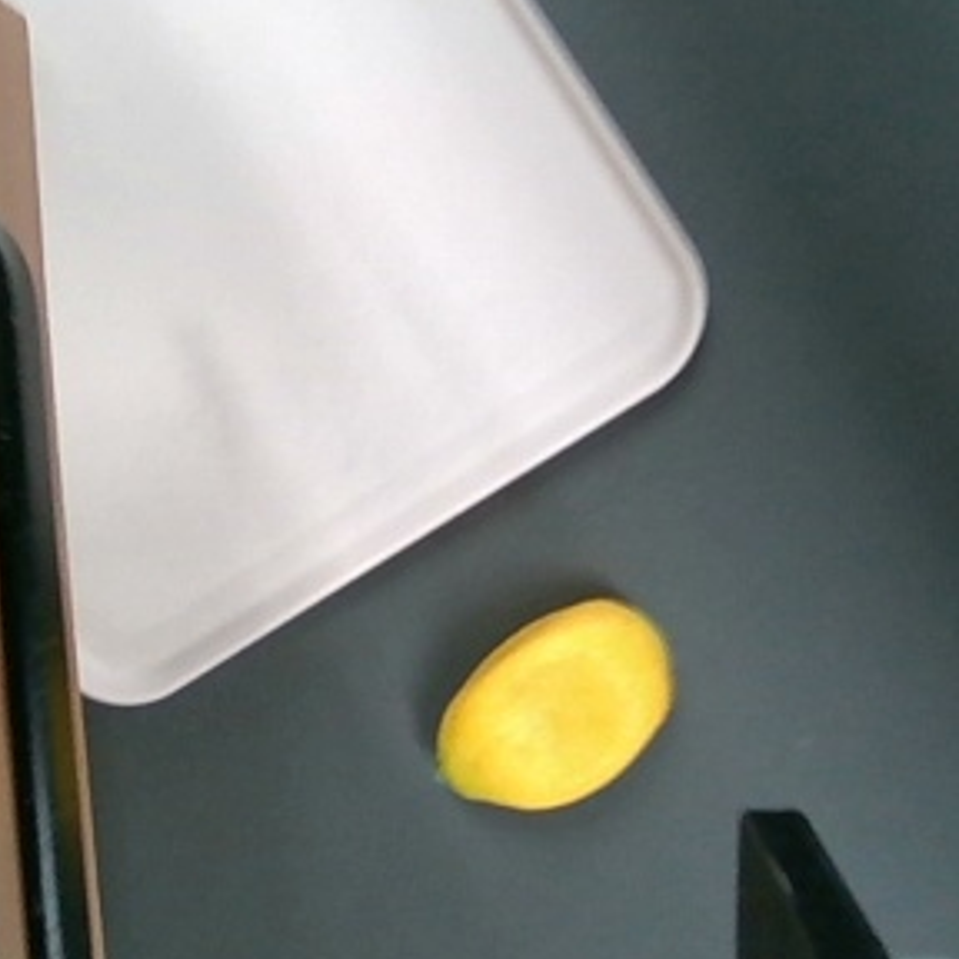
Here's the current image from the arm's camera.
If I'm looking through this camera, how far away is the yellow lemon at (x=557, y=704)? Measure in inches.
Its depth is about 16.3 inches.

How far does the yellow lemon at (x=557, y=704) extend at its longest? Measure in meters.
I'd guess 0.084 meters.

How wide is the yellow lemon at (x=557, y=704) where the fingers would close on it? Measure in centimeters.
Best guess: 5.6 centimeters.

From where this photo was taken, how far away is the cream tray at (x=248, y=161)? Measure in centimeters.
45.8 centimeters from the camera.

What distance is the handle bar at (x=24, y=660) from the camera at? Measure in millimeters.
I'd say 187 millimeters.

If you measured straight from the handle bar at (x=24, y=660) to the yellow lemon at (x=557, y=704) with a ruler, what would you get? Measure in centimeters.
They're about 25.5 centimeters apart.

